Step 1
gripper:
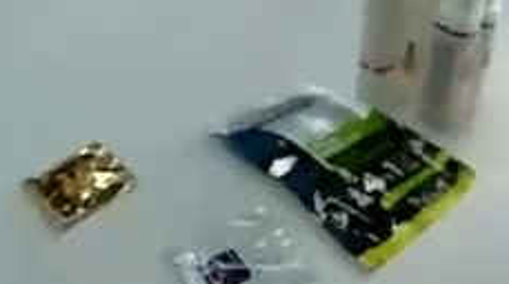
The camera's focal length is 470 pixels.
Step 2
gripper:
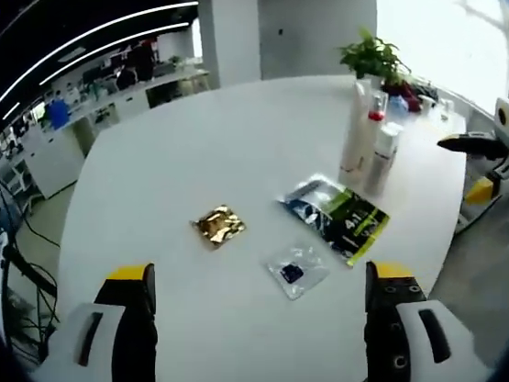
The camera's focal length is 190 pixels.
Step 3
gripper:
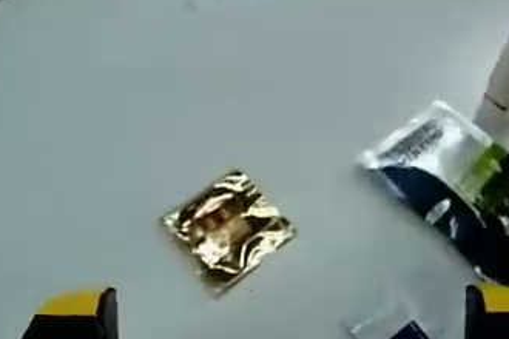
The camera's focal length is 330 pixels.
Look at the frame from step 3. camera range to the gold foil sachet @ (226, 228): 19.3 cm
